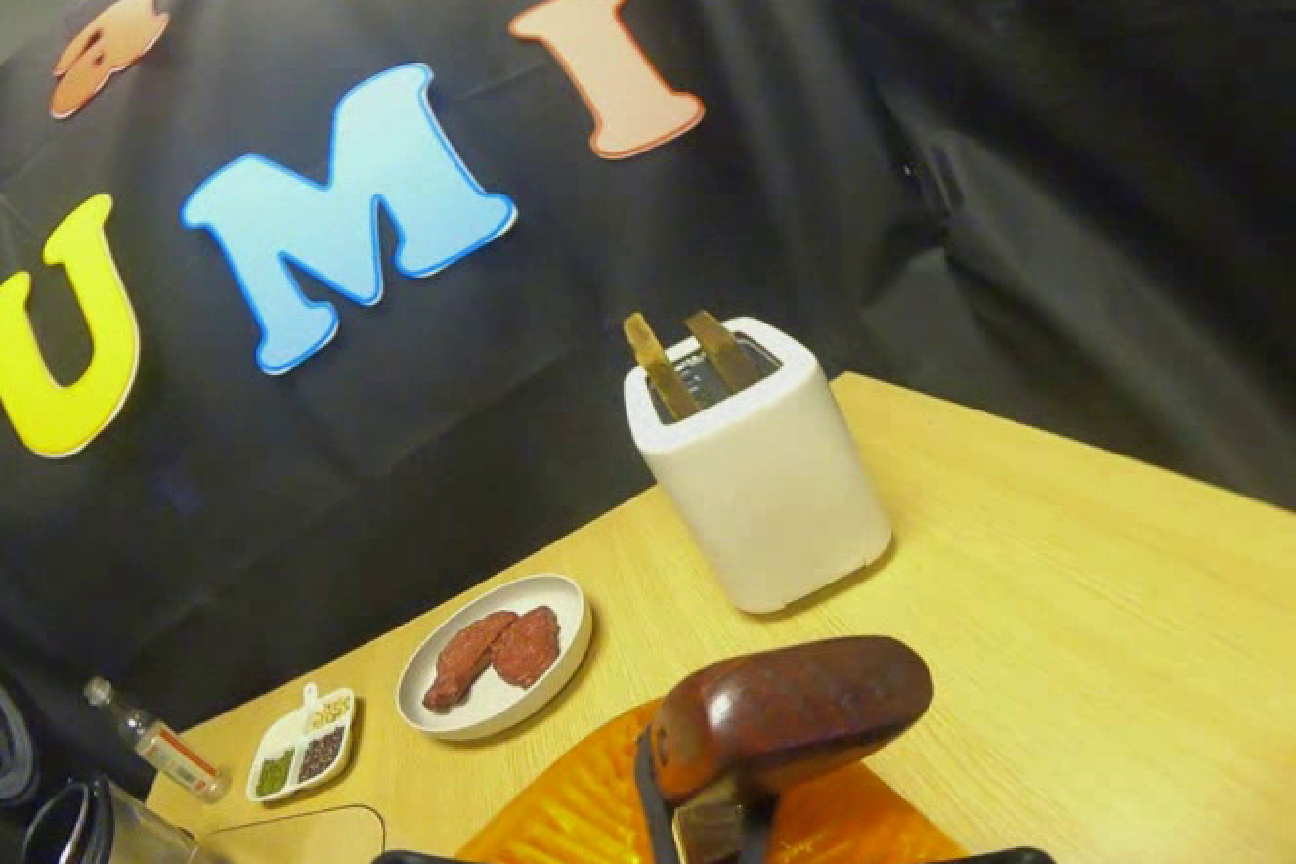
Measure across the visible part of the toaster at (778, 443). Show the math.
Actual span ~ 11.3 cm
Opposite edges: (671, 497), (841, 412)
Span in pixels = sqrt((841 - 671)**2 + (497 - 412)**2) = 190 px
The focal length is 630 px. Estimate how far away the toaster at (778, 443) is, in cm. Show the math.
Distance = focal length * actual span / span in pixels = 630 * 11.3 / 190 = 37.5 cm
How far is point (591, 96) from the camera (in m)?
0.690
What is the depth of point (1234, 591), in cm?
23.0
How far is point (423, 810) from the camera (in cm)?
34.9
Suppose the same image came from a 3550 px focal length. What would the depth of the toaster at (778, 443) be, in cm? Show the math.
Distance = focal length * actual span / span in pixels = 3550 * 11.3 / 190 = 211.1 cm
